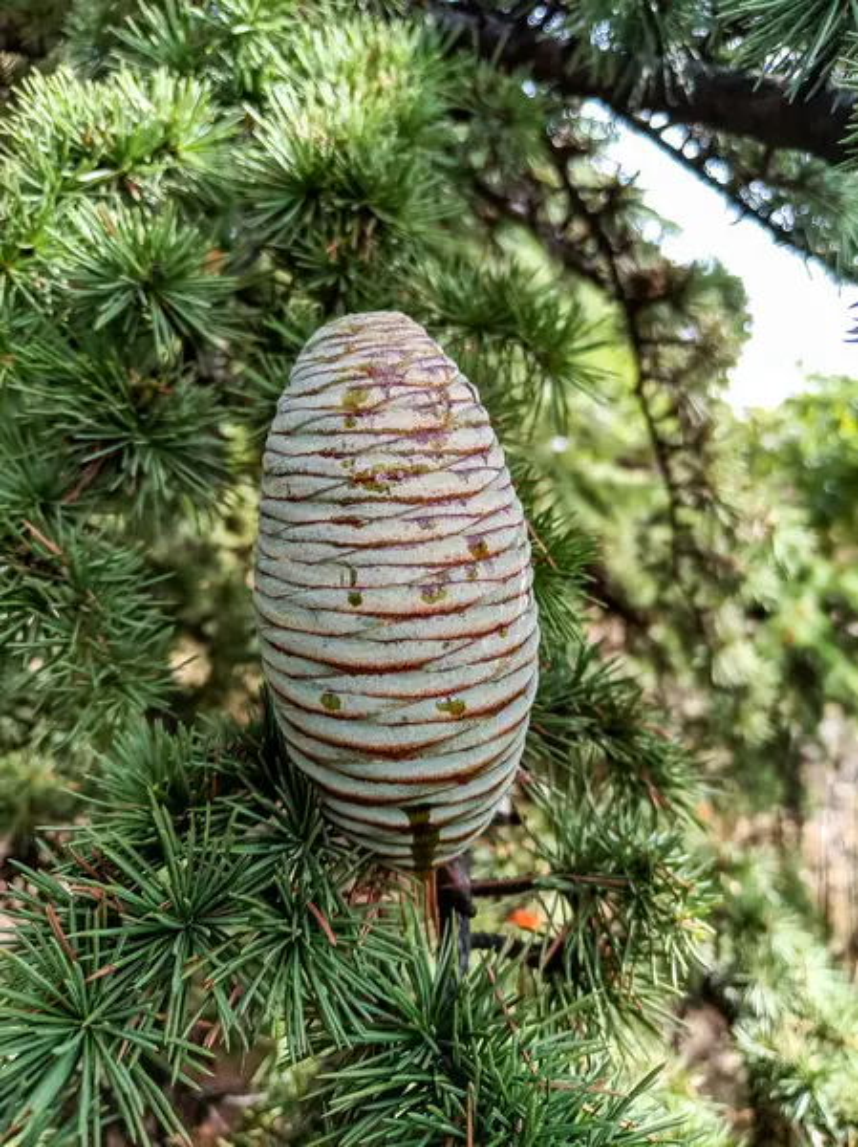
What's the range from the camera to point (104, 167)? Roughly is fine. Answer: 11 inches
Distance of point (343, 69) from the lens? Roughly is fine. Answer: 11 inches
Give me the depth of the pine cone at (394, 591). Roughly is fine. Answer: 8 inches
what is distance of point (138, 979) to the camera
Roughly is fine. Answer: 8 inches
what is distance of point (14, 515) to the camera
Roughly is fine. Answer: 11 inches
How far do you reckon point (14, 515) is from the pine cone at (394, 591)? Roughly is fine. Answer: 4 inches
